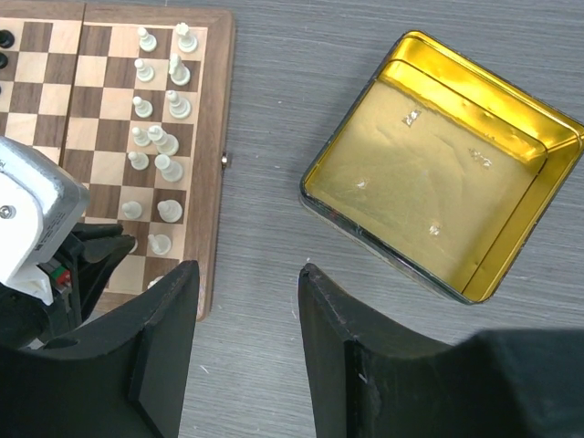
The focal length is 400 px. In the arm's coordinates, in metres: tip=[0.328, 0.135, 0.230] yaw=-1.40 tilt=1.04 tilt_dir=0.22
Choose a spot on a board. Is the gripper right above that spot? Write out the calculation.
Board: pixel (60, 109)
Going straight down, the gripper lands at: (265, 283)
Error right in the picture ≈ -0.190 m
Error up in the picture ≈ 0.160 m
Picture right, in the arm's axes = (cos(yaw), sin(yaw)) = (cos(-1.40), sin(-1.40)) = (0.170, -0.985)
Picture up, in the arm's axes = (-sin(yaw), cos(yaw)) = (0.985, 0.170)
Move = error right · picture right + error up · picture up = -0.190 · (0.170, -0.985) + 0.160 · (0.985, 0.170) = (0.125, 0.214) m
New position = tip + move = (0.328, 0.135) + (0.125, 0.214) = (0.453, 0.349) m
Length of the move = √(0.125² + 0.214²) = 0.248 m
Lined up (within 0.02 m)? 0.248 ≥ 0.02, so no
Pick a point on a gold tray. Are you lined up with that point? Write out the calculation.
Gold tray: pixel (436, 173)
Going straight down, the gripper lands at: (265, 283)
Error right in the picture ≈ 0.157 m
Error up in the picture ≈ 0.099 m
Picture right, in the arm's axes = (cos(yaw), sin(yaw)) = (cos(-1.40), sin(-1.40)) = (0.170, -0.985)
Picture up, in the arm's axes = (-sin(yaw), cos(yaw)) = (0.985, 0.170)
Move = error right · picture right + error up · picture up = 0.157 · (0.170, -0.985) + 0.099 · (0.985, 0.170) = (0.124, -0.138) m
New position = tip + move = (0.328, 0.135) + (0.124, -0.138) = (0.452, -0.003) m
Length of the move = √(0.124² + (-0.138)²) = 0.186 m
Lined up (within 0.02 m)? 0.186 ≥ 0.02, so no
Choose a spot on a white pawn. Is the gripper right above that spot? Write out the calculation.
White pawn: pixel (165, 140)
Going straight down, the gripper lands at: (265, 283)
Error right in the picture ≈ -0.082 m
Error up in the picture ≈ 0.118 m
Picture right, in the arm's axes = (cos(yaw), sin(yaw)) = (cos(-1.40), sin(-1.40)) = (0.170, -0.985)
Picture up, in the arm's axes = (-sin(yaw), cos(yaw)) = (0.985, 0.170)
Move = error right · picture right + error up · picture up = -0.082 · (0.170, -0.985) + 0.118 · (0.985, 0.170) = (0.102, 0.101) m
New position = tip + move = (0.328, 0.135) + (0.102, 0.101) = (0.430, 0.236) m
Length of the move = √(0.102² + 0.101²) = 0.144 m
Lined up (within 0.02 m)? 0.144 ≥ 0.02, so no
